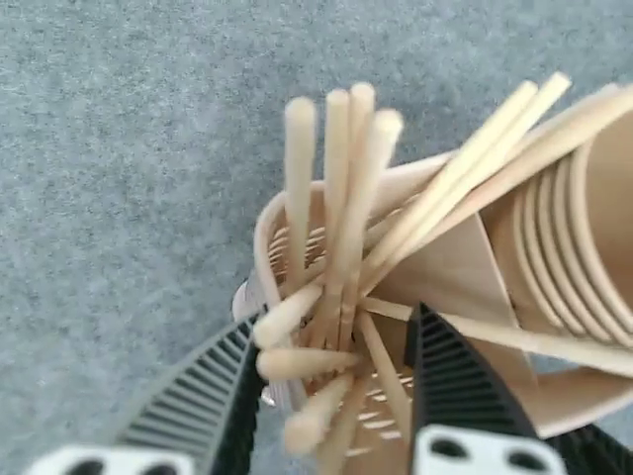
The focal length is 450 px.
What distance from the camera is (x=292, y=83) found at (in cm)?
23.9

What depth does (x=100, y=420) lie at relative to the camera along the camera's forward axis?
218 mm

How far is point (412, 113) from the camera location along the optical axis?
0.247 meters

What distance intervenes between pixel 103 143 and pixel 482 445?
218mm

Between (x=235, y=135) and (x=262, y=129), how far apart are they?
0.014 meters

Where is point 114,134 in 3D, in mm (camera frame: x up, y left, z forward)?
(53, 101, 226)

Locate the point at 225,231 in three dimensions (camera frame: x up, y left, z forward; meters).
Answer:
(0.005, 0.046, 0.229)

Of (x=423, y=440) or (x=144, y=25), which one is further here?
(x=144, y=25)

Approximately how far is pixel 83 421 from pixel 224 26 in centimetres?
21.1

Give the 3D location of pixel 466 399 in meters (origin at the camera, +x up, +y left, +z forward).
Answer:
(-0.031, -0.030, 0.088)

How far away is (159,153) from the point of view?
0.228 metres

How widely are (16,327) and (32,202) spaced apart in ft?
0.199

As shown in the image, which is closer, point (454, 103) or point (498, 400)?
point (498, 400)

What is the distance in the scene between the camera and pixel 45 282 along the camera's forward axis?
0.218 metres

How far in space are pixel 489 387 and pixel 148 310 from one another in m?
0.177

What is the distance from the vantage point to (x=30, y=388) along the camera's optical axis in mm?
214

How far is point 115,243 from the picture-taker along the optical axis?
223 millimetres

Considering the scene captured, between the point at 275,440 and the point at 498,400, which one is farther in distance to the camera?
the point at 275,440

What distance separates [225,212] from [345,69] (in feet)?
0.332

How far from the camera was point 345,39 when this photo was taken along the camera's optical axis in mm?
244

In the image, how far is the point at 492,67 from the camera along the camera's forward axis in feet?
0.839
